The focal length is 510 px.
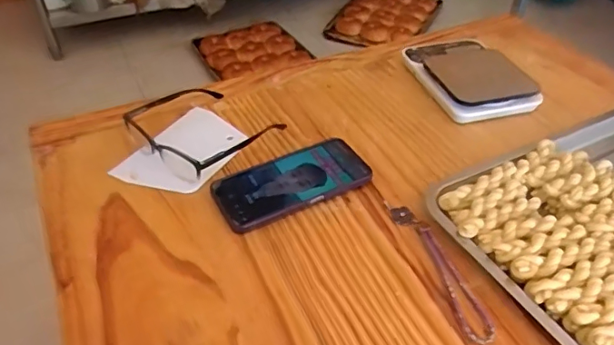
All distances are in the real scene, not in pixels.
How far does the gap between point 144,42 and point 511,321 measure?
2.070 metres

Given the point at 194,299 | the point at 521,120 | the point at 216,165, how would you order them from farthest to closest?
the point at 521,120, the point at 216,165, the point at 194,299

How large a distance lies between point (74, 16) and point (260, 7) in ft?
2.503

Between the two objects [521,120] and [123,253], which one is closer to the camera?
[123,253]

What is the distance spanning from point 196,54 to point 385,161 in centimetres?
165.4

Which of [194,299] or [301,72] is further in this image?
[301,72]

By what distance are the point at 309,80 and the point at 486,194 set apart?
0.311m

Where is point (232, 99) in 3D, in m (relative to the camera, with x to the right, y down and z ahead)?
(-0.096, -0.094, 0.657)

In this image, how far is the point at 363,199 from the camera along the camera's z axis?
0.529m

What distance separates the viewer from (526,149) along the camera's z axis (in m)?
0.563

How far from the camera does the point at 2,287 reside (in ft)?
4.927

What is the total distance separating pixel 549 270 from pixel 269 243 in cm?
24.7

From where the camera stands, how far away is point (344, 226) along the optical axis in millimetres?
503

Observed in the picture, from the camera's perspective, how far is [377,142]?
0.608 meters

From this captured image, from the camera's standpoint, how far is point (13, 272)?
1.525 metres

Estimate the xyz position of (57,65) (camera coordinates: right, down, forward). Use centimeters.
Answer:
(-108.8, -46.6, 223.4)

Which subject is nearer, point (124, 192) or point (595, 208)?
point (595, 208)

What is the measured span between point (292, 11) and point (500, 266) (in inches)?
76.28

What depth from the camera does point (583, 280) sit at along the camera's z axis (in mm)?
425

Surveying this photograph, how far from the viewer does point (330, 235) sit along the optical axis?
494mm

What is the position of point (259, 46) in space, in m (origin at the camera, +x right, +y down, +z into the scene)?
(-0.190, -0.501, 2.038)

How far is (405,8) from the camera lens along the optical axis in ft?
6.919

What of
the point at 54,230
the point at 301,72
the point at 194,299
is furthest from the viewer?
the point at 301,72
